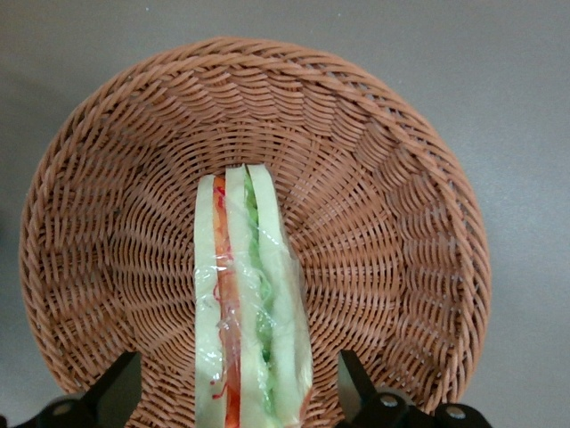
(1) Need the farther of the spot at pixel x=329, y=275 and the spot at pixel x=279, y=409 from the camera.
Solution: spot at pixel x=329, y=275
(2) Please give distance of the spot at pixel x=329, y=275 from the spot at pixel x=67, y=346. (in mm) Just the number.
Solution: 189
(3) The spot at pixel x=343, y=28 closer than 400 mm to the lens? (yes/no)
Solution: Yes
(4) Tell me how far into the scene the spot at pixel x=67, y=346 sits, measured from the camera. (in mm) Just the number.
Solution: 239
(5) What's the camera depth reading for the spot at pixel x=396, y=366 in mm? Just the number.
Solution: 233
